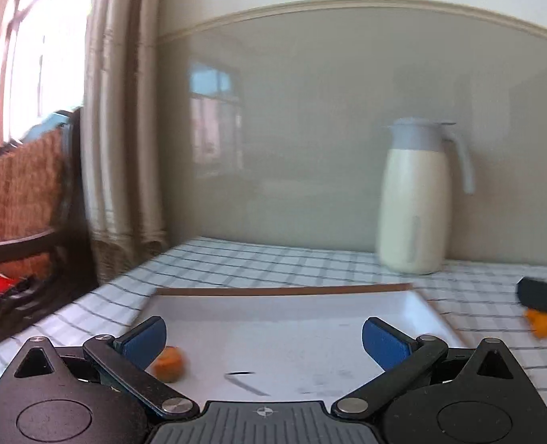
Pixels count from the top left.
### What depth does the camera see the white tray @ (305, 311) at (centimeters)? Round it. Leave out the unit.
36

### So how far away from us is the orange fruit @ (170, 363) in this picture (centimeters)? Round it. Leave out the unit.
25

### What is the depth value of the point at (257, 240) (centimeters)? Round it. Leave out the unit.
70

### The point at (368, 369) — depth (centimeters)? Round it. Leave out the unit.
26

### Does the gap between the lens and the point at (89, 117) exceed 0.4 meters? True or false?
true

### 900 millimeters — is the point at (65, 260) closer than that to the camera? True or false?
true

